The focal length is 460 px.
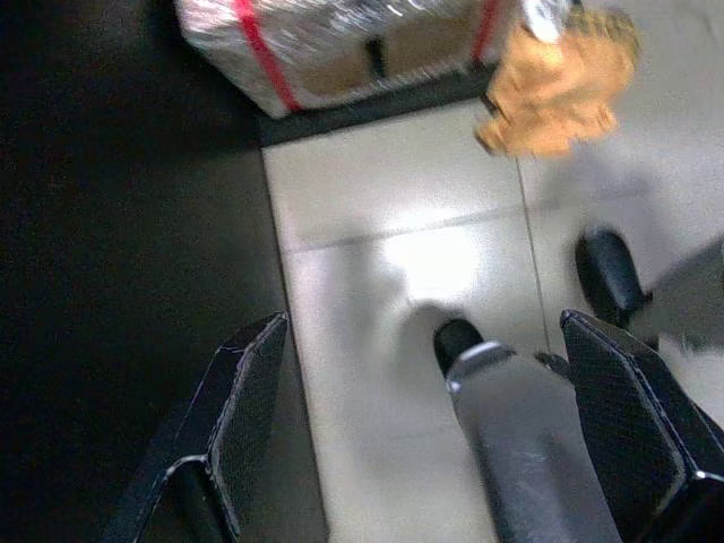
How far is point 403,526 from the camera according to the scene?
657 mm

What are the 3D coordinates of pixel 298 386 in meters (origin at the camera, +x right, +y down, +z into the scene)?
(-0.092, 0.149, 0.626)

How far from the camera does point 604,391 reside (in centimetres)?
9.0

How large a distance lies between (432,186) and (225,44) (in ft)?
1.09

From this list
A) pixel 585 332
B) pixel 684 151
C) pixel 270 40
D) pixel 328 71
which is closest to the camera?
pixel 585 332

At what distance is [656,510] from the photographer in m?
0.07

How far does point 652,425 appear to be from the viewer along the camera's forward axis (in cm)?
7.2

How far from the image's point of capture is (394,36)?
42.4 centimetres

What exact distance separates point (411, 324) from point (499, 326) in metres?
0.12

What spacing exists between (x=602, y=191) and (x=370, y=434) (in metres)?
0.46

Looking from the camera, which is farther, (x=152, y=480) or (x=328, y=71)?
(x=328, y=71)

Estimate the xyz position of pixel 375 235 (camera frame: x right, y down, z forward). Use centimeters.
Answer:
(1.4, -5.8, 63.4)

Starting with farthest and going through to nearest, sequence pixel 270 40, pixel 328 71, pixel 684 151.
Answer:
pixel 684 151 > pixel 328 71 > pixel 270 40

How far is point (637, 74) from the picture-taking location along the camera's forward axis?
592 mm

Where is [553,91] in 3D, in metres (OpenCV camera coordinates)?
(0.230, -0.228, 0.551)

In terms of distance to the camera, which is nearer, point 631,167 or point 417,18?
point 417,18

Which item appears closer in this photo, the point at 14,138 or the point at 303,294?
the point at 14,138

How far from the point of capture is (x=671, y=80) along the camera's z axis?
0.59 m

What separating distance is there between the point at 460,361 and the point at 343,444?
1.124 feet

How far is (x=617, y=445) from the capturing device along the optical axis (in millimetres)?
84

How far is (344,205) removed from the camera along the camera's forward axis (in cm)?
63.2

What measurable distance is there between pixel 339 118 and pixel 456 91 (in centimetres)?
15.4

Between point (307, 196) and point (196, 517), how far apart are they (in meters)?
0.59
